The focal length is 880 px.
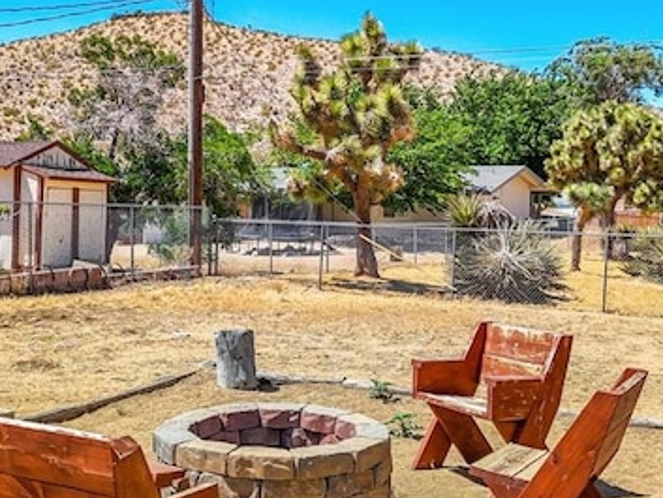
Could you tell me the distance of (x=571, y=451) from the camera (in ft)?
14.3

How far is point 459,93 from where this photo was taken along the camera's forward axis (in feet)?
168

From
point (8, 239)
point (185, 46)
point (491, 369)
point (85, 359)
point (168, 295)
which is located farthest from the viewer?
point (185, 46)

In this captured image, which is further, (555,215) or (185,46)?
(185,46)

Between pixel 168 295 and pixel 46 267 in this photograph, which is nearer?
pixel 168 295

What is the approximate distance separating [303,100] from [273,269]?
489 centimetres

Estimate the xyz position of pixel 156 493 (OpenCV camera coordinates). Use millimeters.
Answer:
(-645, 900, 3210)

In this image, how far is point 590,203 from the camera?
1113 inches

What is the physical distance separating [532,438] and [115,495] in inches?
140

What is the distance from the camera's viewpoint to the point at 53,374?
972 cm

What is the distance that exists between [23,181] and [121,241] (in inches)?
379

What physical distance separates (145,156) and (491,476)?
2938 cm

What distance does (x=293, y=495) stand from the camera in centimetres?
468

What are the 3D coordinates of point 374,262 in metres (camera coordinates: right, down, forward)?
(1.11, 0.34, 23.15)

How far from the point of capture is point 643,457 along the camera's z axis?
6978 millimetres

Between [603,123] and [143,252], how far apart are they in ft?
51.4

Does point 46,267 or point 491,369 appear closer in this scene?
point 491,369

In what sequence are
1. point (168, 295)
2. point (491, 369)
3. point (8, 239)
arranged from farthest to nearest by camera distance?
point (8, 239) → point (168, 295) → point (491, 369)

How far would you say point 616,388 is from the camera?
15.1 feet

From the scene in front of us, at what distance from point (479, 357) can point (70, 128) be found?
132 feet

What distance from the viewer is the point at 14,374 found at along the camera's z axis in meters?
9.63

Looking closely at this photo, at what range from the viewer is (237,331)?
8.55m

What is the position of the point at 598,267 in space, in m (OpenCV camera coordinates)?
(8.73, 0.60, 29.72)
